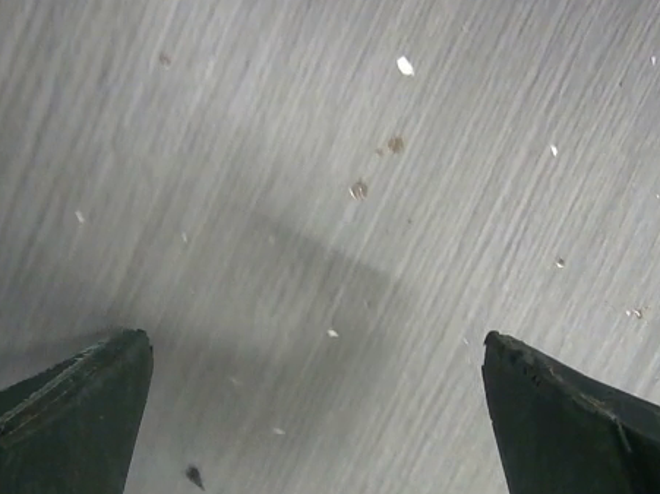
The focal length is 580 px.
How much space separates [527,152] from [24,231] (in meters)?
0.15

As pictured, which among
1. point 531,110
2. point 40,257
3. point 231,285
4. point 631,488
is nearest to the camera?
point 631,488

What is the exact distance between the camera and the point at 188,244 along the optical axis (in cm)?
15.1

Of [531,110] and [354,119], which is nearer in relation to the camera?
[354,119]

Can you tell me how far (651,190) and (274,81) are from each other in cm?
14.8

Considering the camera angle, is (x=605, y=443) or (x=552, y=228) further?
(x=552, y=228)

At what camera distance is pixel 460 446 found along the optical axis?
20.4 cm

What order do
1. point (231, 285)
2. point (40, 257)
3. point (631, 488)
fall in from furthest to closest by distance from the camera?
point (231, 285), point (40, 257), point (631, 488)

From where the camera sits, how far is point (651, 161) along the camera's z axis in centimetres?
20.8

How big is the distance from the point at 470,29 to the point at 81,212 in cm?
11.9

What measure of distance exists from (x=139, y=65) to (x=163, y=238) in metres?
0.04

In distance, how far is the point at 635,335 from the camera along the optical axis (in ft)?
0.74

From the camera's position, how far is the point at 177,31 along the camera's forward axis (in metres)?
0.14

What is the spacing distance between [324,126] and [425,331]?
0.07 m

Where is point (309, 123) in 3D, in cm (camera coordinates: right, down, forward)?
(-0.6, -3.3, 15.7)

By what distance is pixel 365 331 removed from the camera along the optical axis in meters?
0.18

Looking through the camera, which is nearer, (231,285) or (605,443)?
(605,443)

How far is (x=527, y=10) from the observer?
0.573 feet

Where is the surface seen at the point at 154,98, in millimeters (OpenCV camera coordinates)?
(-43, -36, 140)

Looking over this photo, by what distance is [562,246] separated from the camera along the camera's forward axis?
20.1cm

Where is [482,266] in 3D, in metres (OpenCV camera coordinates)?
(0.050, 0.007, 0.190)

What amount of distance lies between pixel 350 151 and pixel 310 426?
0.280ft

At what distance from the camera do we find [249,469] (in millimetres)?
173
